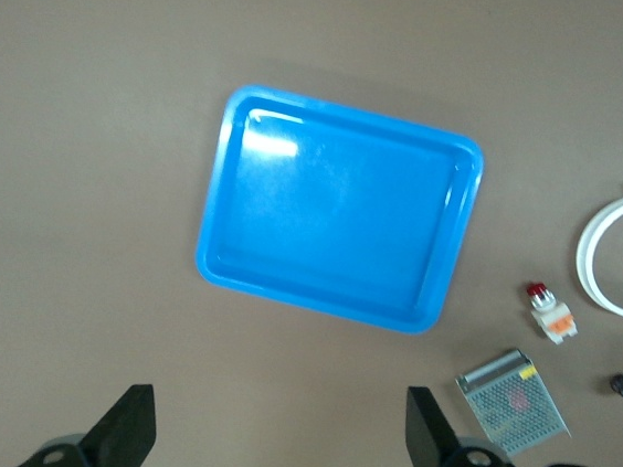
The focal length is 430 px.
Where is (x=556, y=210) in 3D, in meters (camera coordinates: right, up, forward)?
(0.328, 0.031, 0.575)

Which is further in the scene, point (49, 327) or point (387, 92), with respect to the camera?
point (49, 327)

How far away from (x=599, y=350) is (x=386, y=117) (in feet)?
1.452

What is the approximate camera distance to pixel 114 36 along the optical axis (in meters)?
0.567

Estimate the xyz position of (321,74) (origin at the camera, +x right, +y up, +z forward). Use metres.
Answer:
(0.013, 0.207, 0.564)

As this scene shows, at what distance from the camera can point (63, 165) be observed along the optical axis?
1.931 ft

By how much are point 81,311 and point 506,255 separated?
0.608 m

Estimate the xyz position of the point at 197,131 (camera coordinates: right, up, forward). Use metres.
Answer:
(-0.154, 0.136, 0.577)

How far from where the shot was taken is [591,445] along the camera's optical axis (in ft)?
2.006

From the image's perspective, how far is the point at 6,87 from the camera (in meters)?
0.579

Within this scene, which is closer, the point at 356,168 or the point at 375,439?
the point at 356,168

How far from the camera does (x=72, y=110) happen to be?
1.901ft

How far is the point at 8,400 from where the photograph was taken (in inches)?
24.91

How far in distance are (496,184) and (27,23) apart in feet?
2.160

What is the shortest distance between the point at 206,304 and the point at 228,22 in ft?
1.244

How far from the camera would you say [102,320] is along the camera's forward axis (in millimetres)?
613

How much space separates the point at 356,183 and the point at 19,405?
605 mm

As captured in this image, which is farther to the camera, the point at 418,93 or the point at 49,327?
the point at 49,327

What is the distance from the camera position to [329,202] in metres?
0.582

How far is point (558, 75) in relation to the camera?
1.820 feet

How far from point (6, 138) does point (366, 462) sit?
0.692 metres
